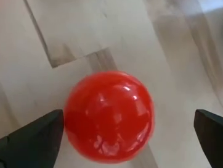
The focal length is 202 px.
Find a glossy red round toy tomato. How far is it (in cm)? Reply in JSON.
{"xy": [109, 116], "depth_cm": 11.0}
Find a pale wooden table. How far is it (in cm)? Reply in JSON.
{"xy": [105, 30], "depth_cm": 15.5}
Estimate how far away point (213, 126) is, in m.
0.091
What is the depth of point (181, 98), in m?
0.174
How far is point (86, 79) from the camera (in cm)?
12.1
